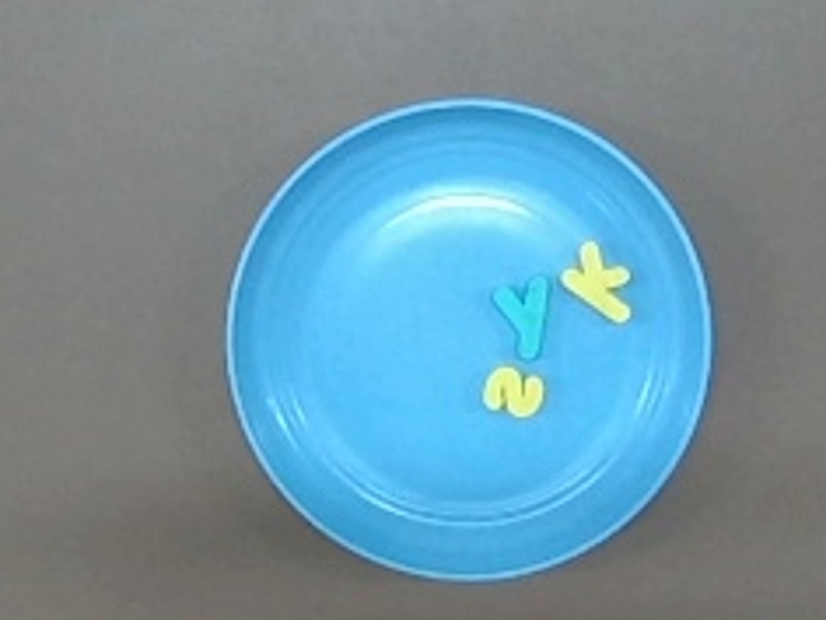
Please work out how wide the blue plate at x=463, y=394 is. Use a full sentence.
The real-world width of the blue plate at x=463, y=394 is close to 19.6 cm.
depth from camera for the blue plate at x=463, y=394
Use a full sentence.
The blue plate at x=463, y=394 lies at roughly 57.4 cm from the camera.
